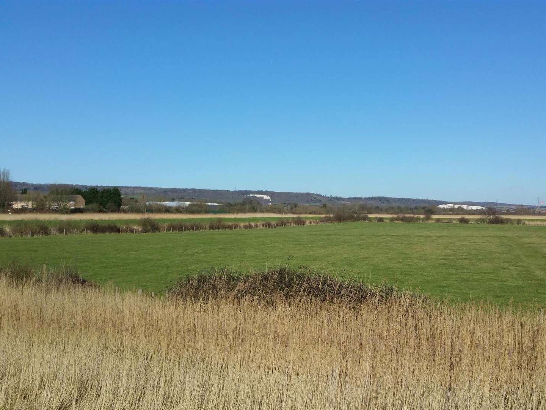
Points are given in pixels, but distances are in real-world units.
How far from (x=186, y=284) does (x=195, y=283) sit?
578mm

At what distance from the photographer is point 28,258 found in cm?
2729

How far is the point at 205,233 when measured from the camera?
62.2 m

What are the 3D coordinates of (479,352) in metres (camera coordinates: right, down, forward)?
(3.63, 2.60, 8.67)

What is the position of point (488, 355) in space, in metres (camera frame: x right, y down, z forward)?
(3.77, 2.62, 8.61)

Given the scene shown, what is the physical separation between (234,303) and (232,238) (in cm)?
4283

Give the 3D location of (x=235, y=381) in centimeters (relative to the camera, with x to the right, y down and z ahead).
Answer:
(-56, 264, 737)

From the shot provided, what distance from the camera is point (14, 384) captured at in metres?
7.15

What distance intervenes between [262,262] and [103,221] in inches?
1691

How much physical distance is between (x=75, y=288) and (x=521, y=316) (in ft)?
39.9

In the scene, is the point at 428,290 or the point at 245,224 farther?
the point at 245,224

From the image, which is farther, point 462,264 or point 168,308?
point 462,264

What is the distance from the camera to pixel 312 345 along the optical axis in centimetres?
902

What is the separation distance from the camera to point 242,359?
28.8 feet

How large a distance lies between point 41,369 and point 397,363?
18.6 ft

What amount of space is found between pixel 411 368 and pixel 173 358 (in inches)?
161

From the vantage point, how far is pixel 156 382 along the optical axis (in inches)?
282

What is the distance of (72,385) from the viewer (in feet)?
23.5

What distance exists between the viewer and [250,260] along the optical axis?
31081 mm

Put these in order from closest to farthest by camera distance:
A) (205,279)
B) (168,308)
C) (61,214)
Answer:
1. (168,308)
2. (205,279)
3. (61,214)

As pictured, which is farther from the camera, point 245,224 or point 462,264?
point 245,224

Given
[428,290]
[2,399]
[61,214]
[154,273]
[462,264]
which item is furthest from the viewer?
[61,214]

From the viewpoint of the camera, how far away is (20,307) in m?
11.5
